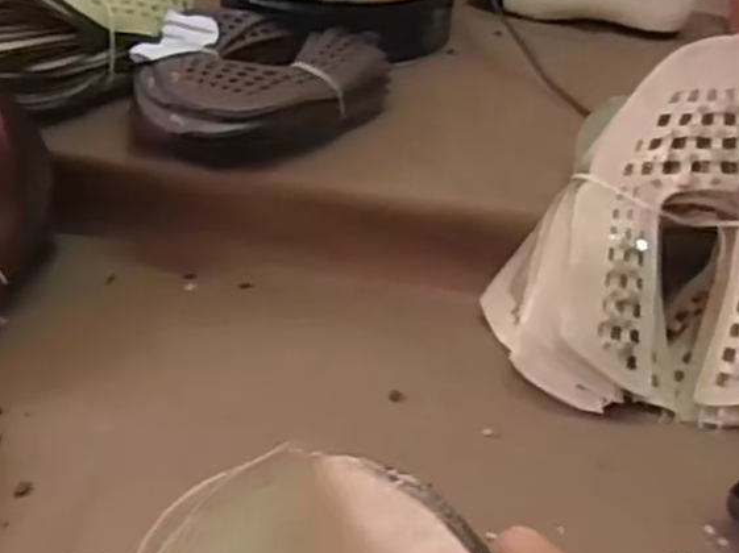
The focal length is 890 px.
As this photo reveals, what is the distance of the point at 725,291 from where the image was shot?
669 millimetres

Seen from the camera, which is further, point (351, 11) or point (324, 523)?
point (351, 11)

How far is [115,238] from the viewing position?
0.77 meters

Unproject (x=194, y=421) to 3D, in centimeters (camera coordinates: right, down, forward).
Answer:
(-12.6, 10.5, 62.6)

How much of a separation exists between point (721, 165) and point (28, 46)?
1.881ft

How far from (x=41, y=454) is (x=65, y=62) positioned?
38.6 centimetres

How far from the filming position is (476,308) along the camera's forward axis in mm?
720

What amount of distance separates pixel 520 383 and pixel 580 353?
56 mm

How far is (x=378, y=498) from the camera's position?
0.25m

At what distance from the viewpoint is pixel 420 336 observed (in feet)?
2.32

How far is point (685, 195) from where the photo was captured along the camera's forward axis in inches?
26.21

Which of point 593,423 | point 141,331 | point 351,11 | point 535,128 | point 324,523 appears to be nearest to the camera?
point 324,523

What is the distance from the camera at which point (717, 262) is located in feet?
2.24

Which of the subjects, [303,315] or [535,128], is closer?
[303,315]

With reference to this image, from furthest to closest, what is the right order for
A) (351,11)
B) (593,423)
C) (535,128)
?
1. (351,11)
2. (535,128)
3. (593,423)

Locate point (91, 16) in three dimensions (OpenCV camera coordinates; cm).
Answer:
(-24.5, -22.7, 78.6)

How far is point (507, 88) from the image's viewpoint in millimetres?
887

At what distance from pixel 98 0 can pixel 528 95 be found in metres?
0.40

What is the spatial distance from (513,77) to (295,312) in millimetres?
349

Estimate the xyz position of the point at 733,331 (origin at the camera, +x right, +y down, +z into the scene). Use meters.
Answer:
(0.252, 0.040, 0.651)

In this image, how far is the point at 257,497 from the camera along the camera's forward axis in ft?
0.83

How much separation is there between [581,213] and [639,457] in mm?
178
